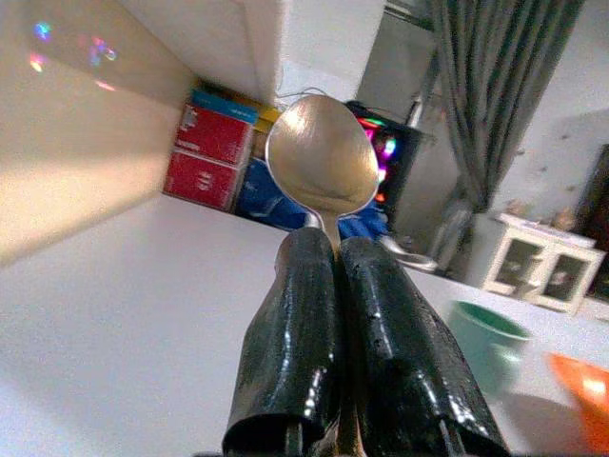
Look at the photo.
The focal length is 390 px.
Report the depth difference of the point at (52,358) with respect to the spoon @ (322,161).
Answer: Approximately 4.9 inches.
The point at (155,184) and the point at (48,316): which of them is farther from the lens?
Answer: The point at (155,184).
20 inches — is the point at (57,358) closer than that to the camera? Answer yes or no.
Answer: Yes.
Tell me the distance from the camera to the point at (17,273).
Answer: Approximately 13.4 inches.
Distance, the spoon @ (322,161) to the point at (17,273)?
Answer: Approximately 13.4 inches.
